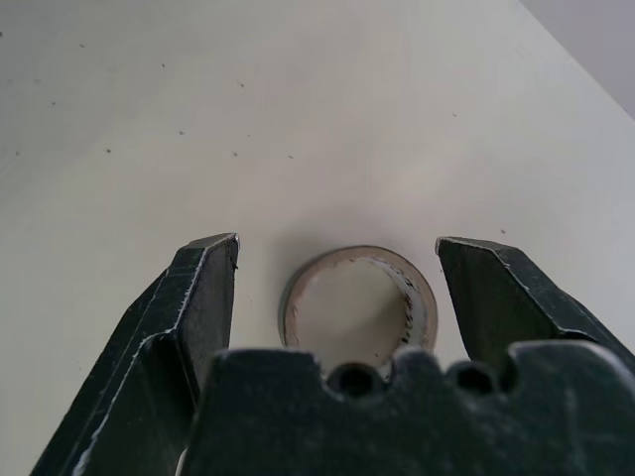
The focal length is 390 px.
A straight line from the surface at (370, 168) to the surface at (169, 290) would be 0.098 m long.
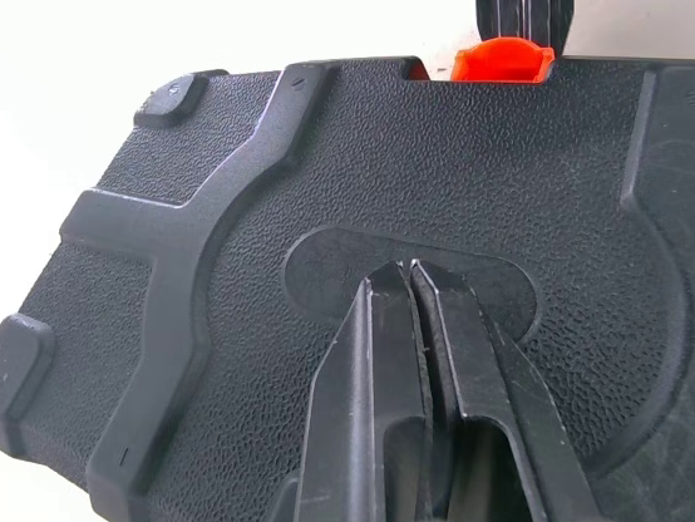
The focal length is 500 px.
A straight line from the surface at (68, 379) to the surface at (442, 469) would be 0.111 m long.
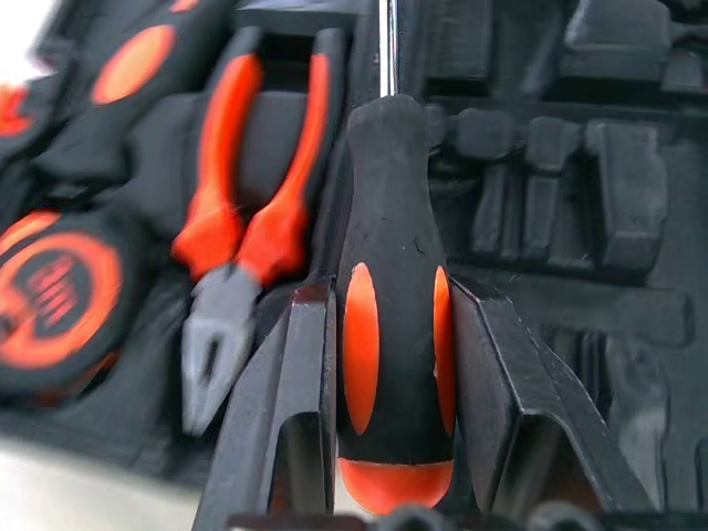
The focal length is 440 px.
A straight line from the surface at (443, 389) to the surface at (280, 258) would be 0.070 m long.
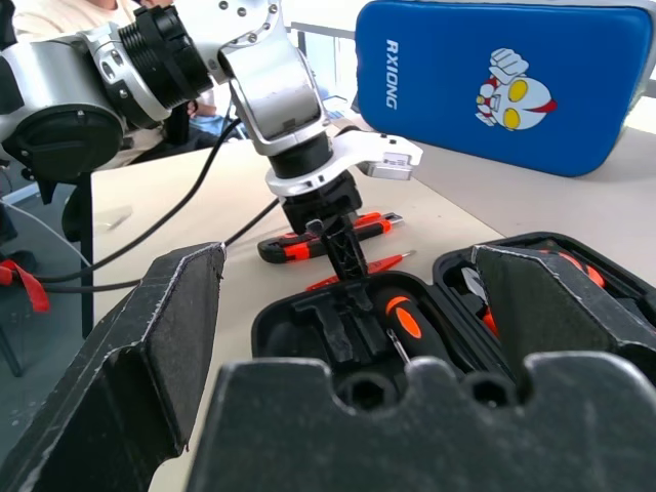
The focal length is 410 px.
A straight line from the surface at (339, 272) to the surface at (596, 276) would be 0.197 m long.
